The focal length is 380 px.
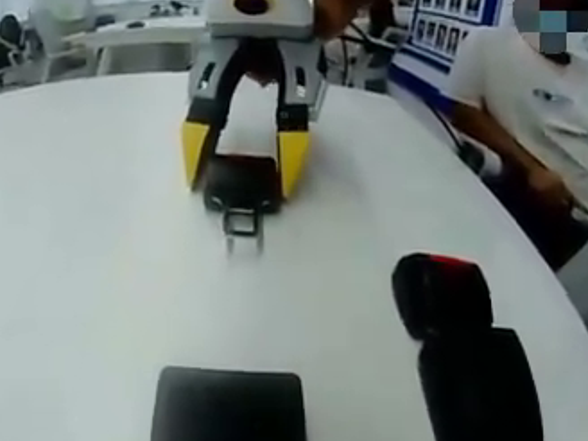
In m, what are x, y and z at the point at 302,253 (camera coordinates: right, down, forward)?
(0.005, 0.021, 0.237)

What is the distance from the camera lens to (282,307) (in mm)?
195

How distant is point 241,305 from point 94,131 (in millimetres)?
305

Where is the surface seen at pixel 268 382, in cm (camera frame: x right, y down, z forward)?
(-0.7, 5.1, 11.2)

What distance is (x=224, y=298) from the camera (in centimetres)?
19.2

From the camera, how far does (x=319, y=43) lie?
0.277 meters

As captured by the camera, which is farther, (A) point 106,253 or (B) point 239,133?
(B) point 239,133

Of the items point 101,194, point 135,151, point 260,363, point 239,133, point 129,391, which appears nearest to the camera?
point 129,391

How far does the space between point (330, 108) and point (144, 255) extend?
40.6 centimetres

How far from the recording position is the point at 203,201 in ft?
0.815

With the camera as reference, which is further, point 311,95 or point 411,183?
point 411,183

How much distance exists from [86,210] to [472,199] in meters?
0.359

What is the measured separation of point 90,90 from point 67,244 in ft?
1.445

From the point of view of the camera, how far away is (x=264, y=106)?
1.633 ft

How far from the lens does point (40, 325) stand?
0.507 feet

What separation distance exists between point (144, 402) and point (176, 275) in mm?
81

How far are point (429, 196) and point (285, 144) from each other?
0.164 m

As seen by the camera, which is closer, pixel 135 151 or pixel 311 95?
pixel 311 95

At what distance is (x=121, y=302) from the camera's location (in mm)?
178

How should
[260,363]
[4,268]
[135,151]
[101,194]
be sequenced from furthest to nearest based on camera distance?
[135,151] → [101,194] → [4,268] → [260,363]

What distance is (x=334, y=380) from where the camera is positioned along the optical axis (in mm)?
162

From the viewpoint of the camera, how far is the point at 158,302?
0.182 metres

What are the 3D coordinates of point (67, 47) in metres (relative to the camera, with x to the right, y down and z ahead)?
(-1.470, -1.364, 2.172)
